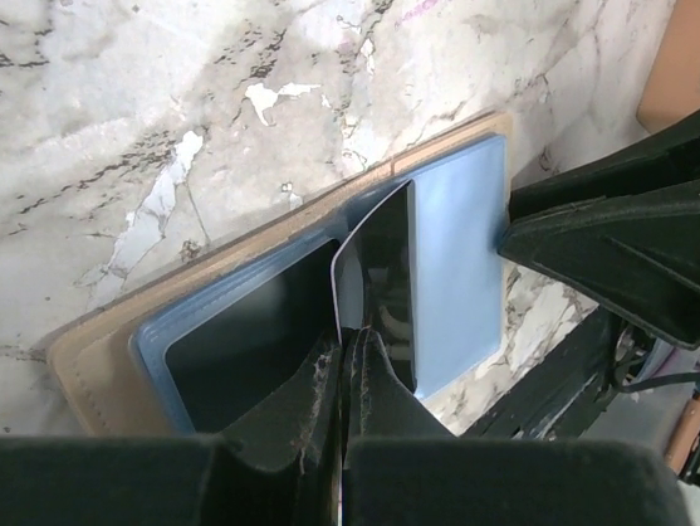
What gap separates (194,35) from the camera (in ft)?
0.363

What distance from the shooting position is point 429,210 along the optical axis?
0.173m

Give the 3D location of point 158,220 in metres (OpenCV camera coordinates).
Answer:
(-0.040, -0.009, 0.118)

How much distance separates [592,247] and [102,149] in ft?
0.514

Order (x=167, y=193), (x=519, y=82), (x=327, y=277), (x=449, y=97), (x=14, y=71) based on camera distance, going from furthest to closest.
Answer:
(x=519, y=82) > (x=449, y=97) > (x=327, y=277) > (x=167, y=193) > (x=14, y=71)

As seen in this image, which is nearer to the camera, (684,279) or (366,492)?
(366,492)

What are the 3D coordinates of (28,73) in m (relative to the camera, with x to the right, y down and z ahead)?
(-0.054, -0.032, 0.093)

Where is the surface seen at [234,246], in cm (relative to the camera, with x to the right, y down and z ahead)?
(-2.8, -0.4, 13.3)

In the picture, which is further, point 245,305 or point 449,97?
point 449,97

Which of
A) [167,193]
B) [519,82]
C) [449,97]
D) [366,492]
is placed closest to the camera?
[366,492]

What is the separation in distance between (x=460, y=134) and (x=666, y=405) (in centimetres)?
61.9

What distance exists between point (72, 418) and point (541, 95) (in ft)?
0.628

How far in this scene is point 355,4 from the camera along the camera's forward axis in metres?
0.135

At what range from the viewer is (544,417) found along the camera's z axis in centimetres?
33.7

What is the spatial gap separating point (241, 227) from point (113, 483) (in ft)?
0.339

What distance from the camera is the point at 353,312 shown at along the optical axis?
0.160 m

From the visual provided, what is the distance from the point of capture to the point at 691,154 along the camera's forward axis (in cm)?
18.4

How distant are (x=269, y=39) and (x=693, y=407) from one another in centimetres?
86.7

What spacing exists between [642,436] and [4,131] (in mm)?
674

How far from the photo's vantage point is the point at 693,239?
0.176 m

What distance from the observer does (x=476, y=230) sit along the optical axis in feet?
0.631

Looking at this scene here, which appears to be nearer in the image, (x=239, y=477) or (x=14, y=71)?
(x=239, y=477)

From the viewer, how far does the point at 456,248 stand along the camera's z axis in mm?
188
